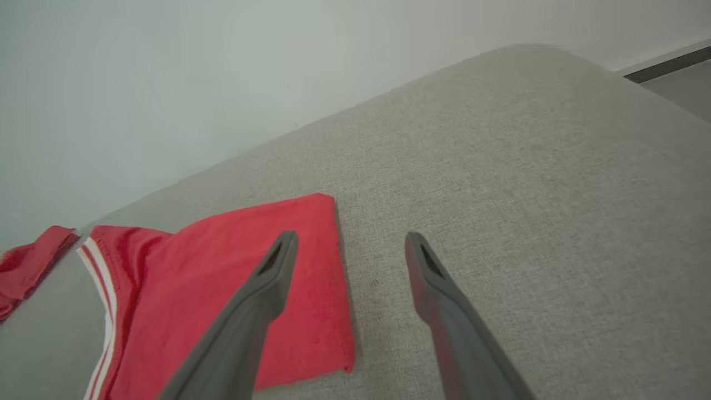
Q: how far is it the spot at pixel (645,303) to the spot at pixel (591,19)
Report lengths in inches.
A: 29 inches
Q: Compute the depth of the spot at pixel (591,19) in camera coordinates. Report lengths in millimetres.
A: 577 millimetres
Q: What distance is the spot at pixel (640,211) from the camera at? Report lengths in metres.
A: 0.17 metres
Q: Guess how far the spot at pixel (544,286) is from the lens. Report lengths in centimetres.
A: 16 centimetres
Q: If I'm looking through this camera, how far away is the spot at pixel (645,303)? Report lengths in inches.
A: 5 inches
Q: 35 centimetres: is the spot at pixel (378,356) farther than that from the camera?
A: no
